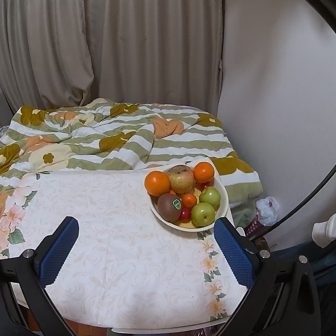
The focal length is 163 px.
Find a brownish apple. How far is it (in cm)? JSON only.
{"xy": [180, 178], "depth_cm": 36.8}
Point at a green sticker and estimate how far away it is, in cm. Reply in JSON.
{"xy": [177, 204], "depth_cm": 32.3}
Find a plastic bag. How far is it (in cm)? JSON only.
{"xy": [266, 208], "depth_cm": 64.4}
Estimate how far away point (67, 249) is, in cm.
8.7
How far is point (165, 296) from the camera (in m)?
0.239
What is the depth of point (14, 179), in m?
0.692
